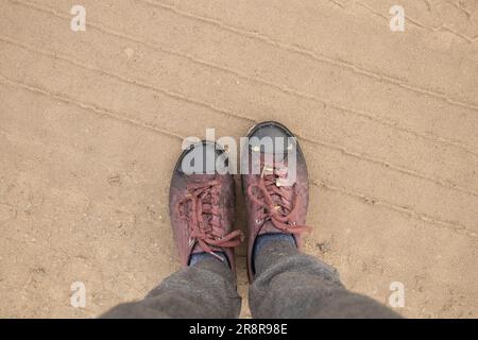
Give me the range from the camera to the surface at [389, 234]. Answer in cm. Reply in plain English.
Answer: Maybe 110.8 cm.
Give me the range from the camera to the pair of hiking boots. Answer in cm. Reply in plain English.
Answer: Maybe 109.4 cm.
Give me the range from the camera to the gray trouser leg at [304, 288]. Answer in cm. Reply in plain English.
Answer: Maybe 86.8 cm.
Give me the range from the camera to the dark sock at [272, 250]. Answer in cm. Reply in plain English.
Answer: Maybe 103.8 cm.
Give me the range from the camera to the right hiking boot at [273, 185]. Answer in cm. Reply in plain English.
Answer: Maybe 110.4 cm.
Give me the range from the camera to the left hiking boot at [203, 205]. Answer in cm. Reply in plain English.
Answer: Maybe 110.0 cm.
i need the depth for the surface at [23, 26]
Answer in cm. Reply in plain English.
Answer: It's about 110.6 cm away.
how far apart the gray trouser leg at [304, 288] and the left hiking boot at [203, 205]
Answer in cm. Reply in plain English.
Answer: Estimated: 28.5 cm.
